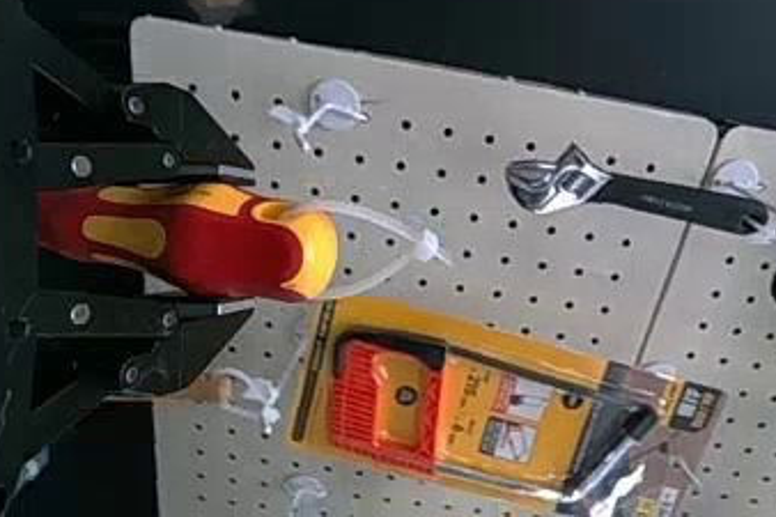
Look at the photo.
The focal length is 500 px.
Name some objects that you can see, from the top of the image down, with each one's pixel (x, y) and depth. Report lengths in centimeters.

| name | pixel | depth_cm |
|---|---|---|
| white plastic hook | [336, 104] | 33.1 |
| white plastic hook | [662, 368] | 40.9 |
| yellow tool package | [398, 387] | 32.9 |

